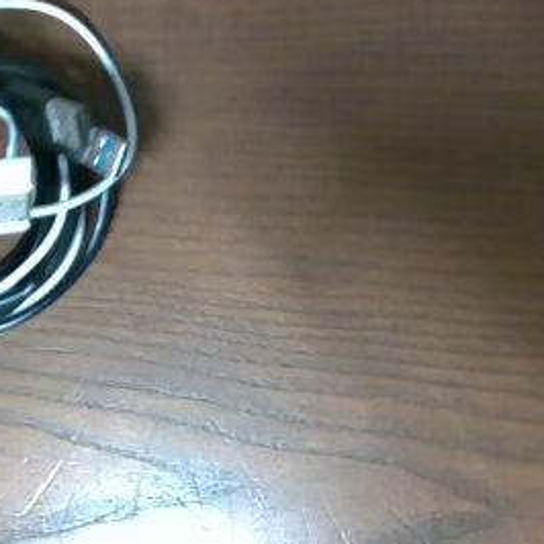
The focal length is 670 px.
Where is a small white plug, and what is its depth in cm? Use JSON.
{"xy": [9, 176], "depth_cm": 21.3}
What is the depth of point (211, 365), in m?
0.22
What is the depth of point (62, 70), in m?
0.23
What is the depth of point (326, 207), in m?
0.22
